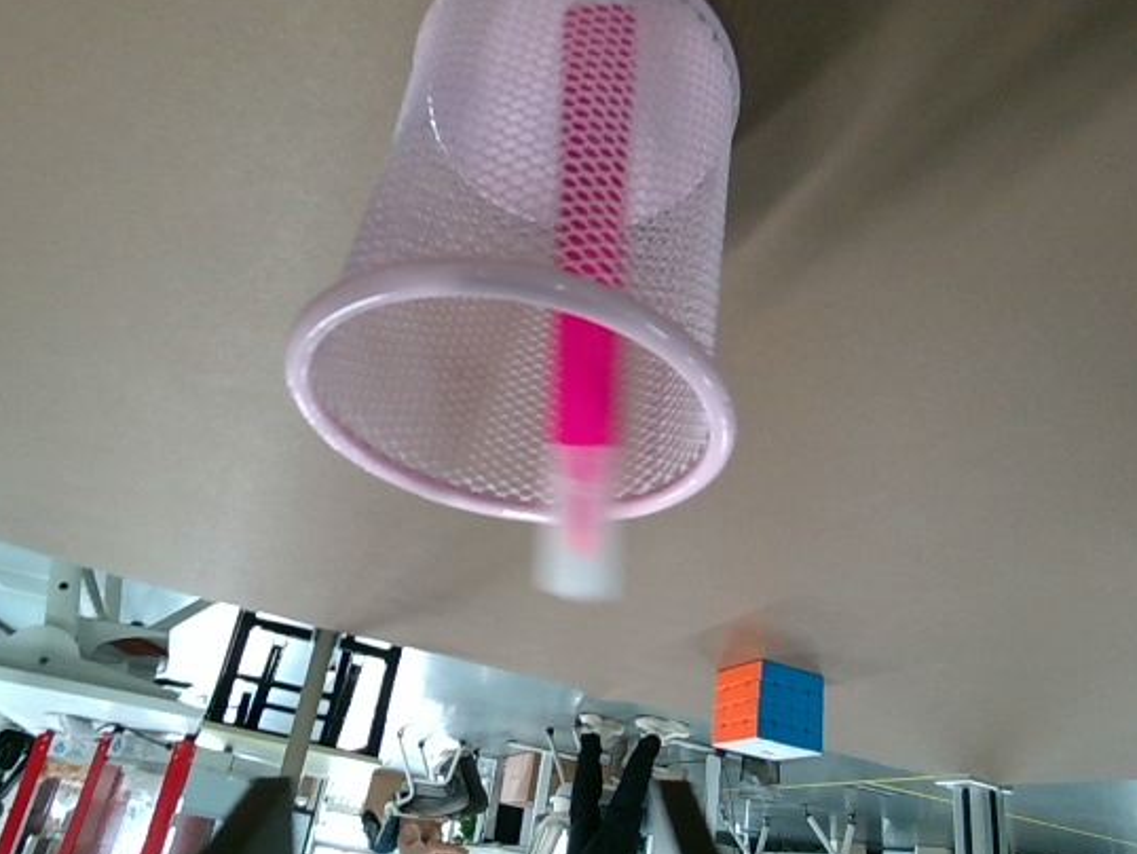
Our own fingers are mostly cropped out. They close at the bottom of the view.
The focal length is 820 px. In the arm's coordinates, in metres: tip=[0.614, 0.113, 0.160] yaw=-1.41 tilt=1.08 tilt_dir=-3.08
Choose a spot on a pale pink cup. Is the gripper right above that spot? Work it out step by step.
Pale pink cup: pixel (459, 326)
Where the gripper would land: (533, 472)
Error right in the image ≈ -0.023 m
Error up in the image ≈ 0.006 m
Image right, in the arm's axes = (cos(yaw), sin(yaw)) = (cos(-1.41), sin(-1.41)) = (0.160, -0.987)
Image up, in the arm's axes = (-sin(yaw), cos(yaw)) = (0.987, 0.160)
Move = error right × image right + error up × image up = -0.023 × (0.160, -0.987) + 0.006 × (0.987, 0.160) = (0.002, 0.024) m
Goal = tip + move = (0.614, 0.113) + (0.002, 0.024) = (0.616, 0.137) m
Distance to move = √(0.002² + 0.024²) = 0.024 m
Lined up (within 0.02 m)? 0.024 ≥ 0.02, so no
